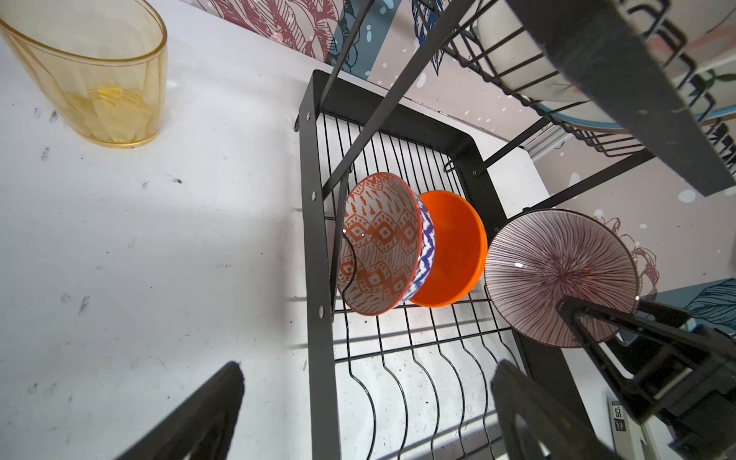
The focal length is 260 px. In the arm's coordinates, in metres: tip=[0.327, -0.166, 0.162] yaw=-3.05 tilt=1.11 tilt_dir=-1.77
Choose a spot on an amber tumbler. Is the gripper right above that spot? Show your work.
Amber tumbler: pixel (105, 83)
Going straight down, the gripper lands at: (270, 390)
Offset right in the image: about -0.151 m
Offset up in the image: about 0.156 m
Image right, in the arm's axes = (cos(yaw), sin(yaw)) = (cos(-3.05), sin(-3.05)) = (-0.996, -0.091)
Image up, in the arm's axes = (-sin(yaw), cos(yaw)) = (0.091, -0.996)
Move = offset right * image right + offset up * image up = -0.151 * (-0.996, -0.091) + 0.156 * (0.091, -0.996) = (0.165, -0.142) m
New position = tip + move = (0.327, -0.166) + (0.165, -0.142) = (0.492, -0.308) m
Length of the move = sqrt(0.165^2 + (-0.142)^2) = 0.218 m
Lined up (within 0.02 m)? 0.218 >= 0.02, so no
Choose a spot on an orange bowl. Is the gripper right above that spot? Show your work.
Orange bowl: pixel (461, 250)
Going straight down, the gripper lands at: (270, 390)
Offset right in the image: about 0.143 m
Offset up in the image: about 0.108 m
Image right, in the arm's axes = (cos(yaw), sin(yaw)) = (cos(-3.05), sin(-3.05)) = (-0.996, -0.091)
Image up, in the arm's axes = (-sin(yaw), cos(yaw)) = (0.091, -0.996)
Move = offset right * image right + offset up * image up = 0.143 * (-0.996, -0.091) + 0.108 * (0.091, -0.996) = (-0.133, -0.121) m
New position = tip + move = (0.327, -0.166) + (-0.133, -0.121) = (0.194, -0.287) m
Length of the move = sqrt((-0.133)^2 + (-0.121)^2) = 0.180 m
Lined up (within 0.02 m)? 0.180 >= 0.02, so no
